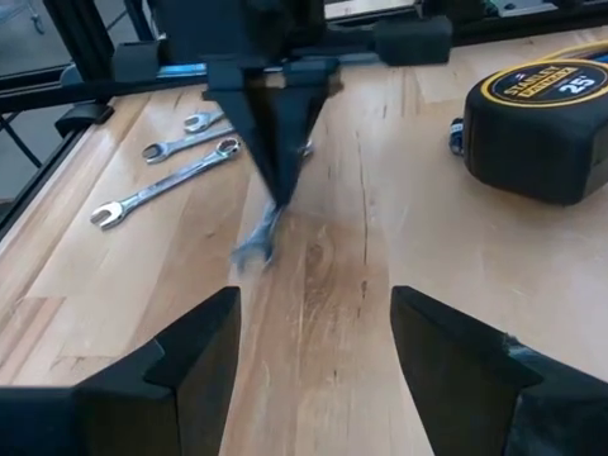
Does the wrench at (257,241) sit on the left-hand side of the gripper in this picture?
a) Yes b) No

a

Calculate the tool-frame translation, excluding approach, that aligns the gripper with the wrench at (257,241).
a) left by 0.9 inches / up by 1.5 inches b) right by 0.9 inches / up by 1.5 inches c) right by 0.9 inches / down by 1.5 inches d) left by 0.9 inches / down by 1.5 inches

d

